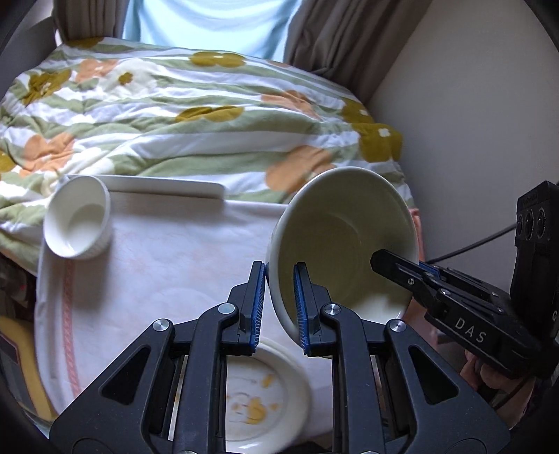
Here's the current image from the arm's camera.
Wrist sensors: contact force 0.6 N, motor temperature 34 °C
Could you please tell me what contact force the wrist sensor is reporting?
It is 0.6 N.
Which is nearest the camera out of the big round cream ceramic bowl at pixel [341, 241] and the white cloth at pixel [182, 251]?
The big round cream ceramic bowl
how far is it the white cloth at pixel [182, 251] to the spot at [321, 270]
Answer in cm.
Around 18.2 cm
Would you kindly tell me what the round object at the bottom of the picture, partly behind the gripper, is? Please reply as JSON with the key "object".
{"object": "plate"}
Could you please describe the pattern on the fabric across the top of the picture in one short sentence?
It has wavy green and white bands with orange and mustard-yellow flower-like shapes.
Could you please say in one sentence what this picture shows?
A black robotic gripper is at a cream bowl above a surface covered in white cloth, with a small white cup-like vessel to the left, a plate below, and patterned fabric behind.
